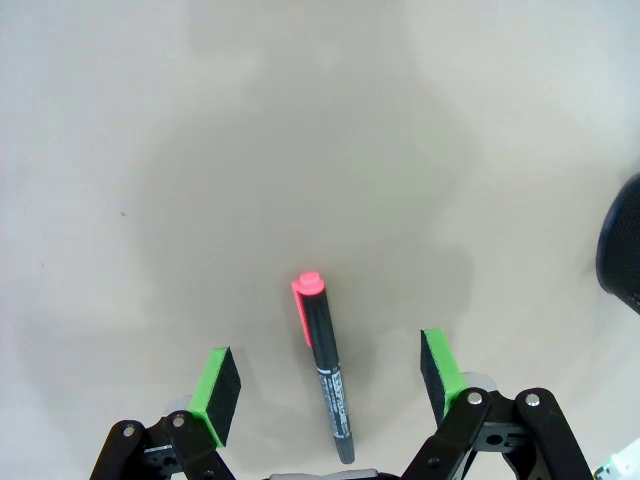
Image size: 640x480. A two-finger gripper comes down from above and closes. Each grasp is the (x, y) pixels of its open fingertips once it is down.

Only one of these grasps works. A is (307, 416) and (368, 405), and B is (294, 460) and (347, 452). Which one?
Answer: A

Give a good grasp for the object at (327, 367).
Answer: [[301, 392], [364, 380]]

